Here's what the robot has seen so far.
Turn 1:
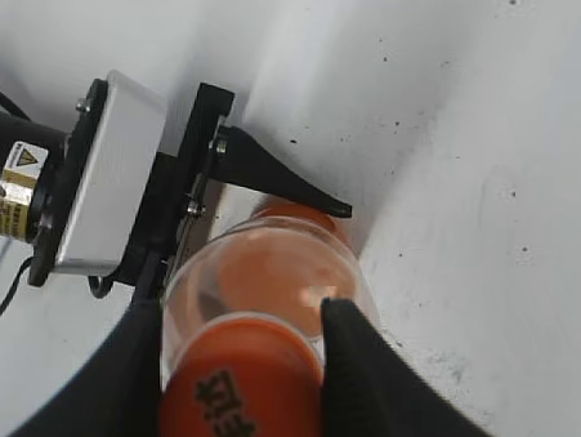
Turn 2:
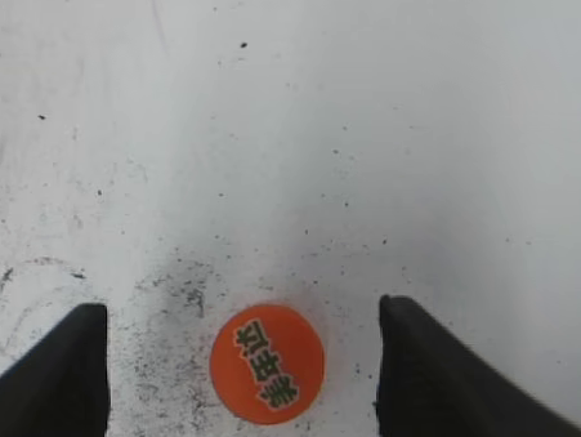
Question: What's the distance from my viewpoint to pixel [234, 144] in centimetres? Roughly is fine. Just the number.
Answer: 17

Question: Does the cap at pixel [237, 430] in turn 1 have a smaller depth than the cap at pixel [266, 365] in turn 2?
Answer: yes

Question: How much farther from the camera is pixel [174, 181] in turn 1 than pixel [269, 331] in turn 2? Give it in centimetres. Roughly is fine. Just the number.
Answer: 13

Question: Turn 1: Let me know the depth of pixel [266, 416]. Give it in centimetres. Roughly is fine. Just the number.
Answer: 11

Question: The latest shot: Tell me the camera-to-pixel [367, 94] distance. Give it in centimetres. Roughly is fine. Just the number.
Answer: 18

